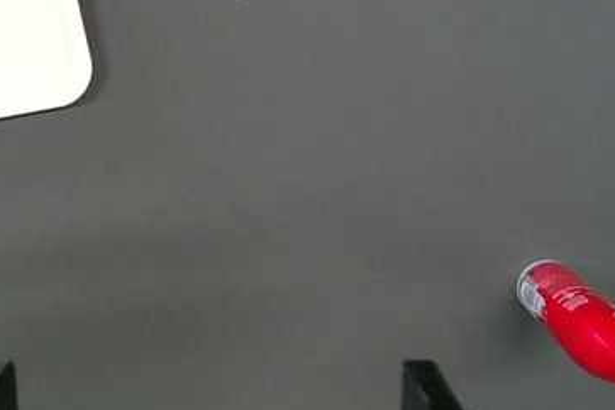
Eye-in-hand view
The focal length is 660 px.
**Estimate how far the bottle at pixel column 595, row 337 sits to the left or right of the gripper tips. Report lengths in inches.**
Probably 10.4 in to the right.

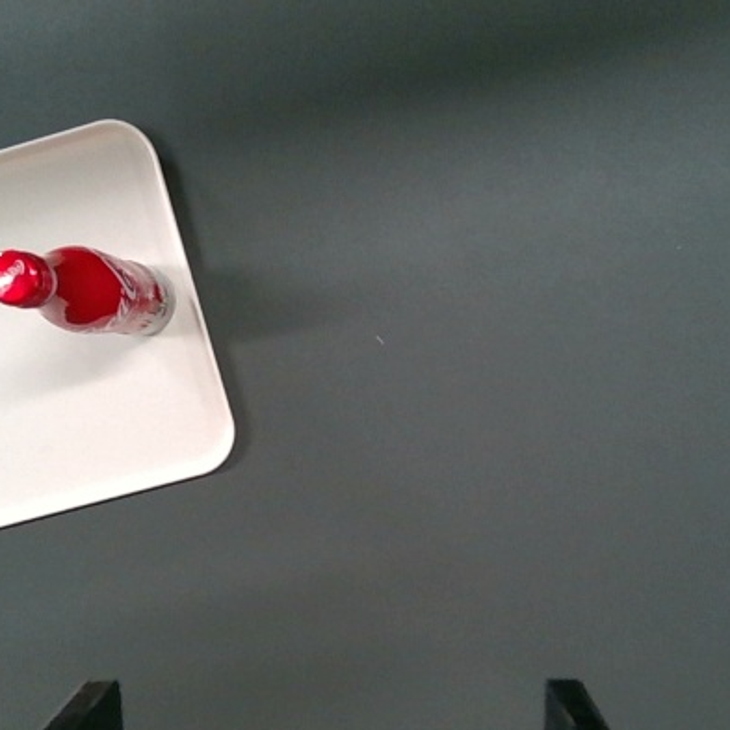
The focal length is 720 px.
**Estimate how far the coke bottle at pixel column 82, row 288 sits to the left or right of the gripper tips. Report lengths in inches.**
Probably 6.1 in to the left.

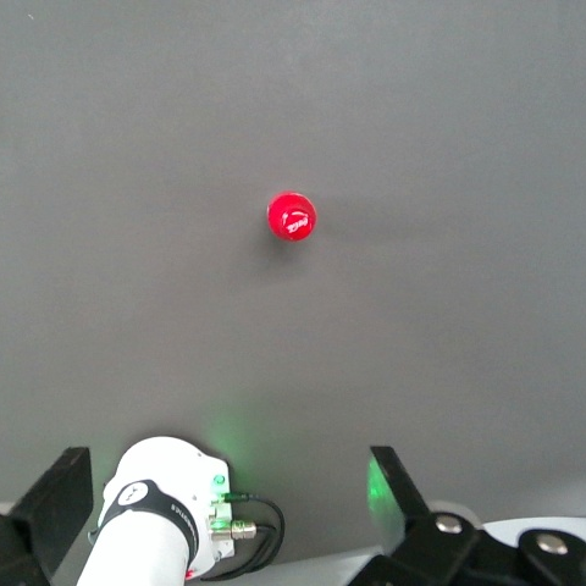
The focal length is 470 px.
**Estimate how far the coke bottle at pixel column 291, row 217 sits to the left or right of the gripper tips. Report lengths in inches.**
Probably 1.7 in to the right.

